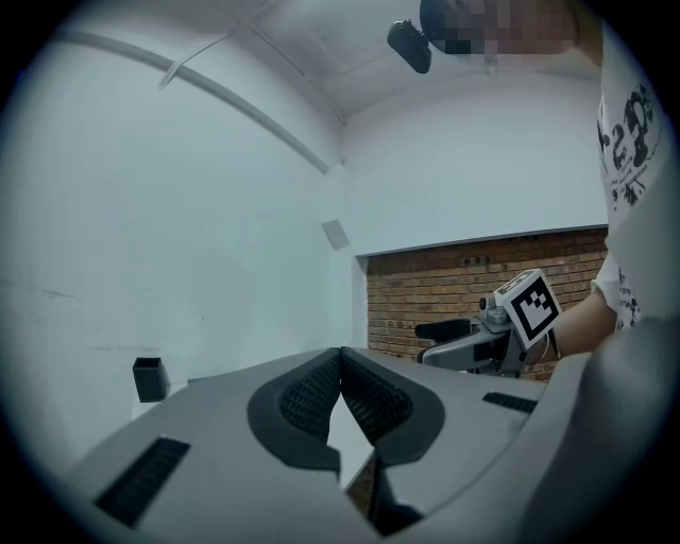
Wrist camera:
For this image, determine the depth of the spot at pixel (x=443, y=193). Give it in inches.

~37.0 in

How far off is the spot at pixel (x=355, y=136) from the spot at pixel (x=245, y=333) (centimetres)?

~196.6 cm

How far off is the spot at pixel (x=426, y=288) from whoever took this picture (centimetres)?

~107.7 cm

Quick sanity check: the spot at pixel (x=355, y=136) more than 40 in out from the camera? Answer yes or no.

yes

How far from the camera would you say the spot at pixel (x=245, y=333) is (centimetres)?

~66.4 cm

